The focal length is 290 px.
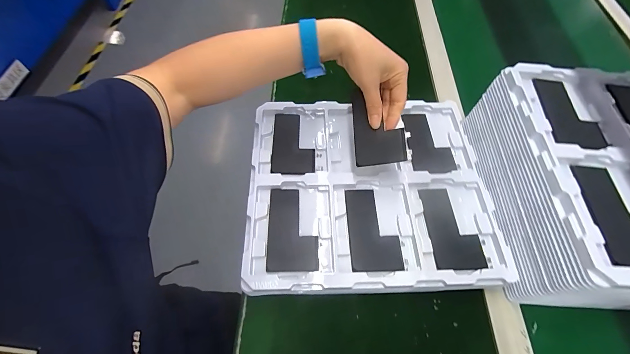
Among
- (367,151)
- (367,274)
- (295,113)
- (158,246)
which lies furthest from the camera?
(158,246)

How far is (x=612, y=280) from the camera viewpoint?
0.813ft

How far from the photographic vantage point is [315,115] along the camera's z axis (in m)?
0.46

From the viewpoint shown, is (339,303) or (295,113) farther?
(295,113)

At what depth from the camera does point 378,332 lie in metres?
0.34

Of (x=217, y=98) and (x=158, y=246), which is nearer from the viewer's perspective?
(x=217, y=98)

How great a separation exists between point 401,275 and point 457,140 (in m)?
0.23

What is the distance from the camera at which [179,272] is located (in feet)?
1.92

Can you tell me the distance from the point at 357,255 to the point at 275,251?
100mm

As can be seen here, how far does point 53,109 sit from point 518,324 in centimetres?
51.1

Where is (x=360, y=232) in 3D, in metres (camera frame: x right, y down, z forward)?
(0.057, 0.070, 0.367)

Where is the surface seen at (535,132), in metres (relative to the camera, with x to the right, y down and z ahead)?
(0.252, -0.051, 0.331)

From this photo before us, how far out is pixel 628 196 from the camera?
0.30 metres

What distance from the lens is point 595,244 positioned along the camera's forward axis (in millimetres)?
265

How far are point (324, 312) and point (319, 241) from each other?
3.31 inches

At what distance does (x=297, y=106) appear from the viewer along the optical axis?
454 mm

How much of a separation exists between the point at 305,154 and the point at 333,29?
0.555 ft

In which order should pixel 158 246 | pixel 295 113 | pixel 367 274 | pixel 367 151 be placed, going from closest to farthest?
pixel 367 274
pixel 367 151
pixel 295 113
pixel 158 246

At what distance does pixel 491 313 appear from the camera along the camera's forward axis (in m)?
0.34

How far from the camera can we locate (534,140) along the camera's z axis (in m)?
0.33

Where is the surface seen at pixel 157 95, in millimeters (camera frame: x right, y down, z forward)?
(-162, -84, 298)

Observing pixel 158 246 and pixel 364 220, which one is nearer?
pixel 364 220

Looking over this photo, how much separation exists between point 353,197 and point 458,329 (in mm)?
197
